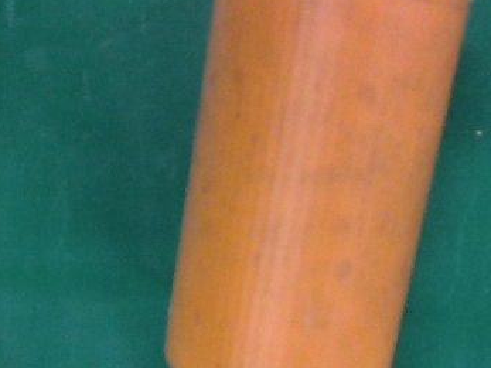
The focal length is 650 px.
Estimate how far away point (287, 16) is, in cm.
11.0
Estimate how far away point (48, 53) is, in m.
0.14
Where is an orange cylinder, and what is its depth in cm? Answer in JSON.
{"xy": [313, 186], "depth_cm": 11.5}
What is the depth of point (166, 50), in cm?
13.8
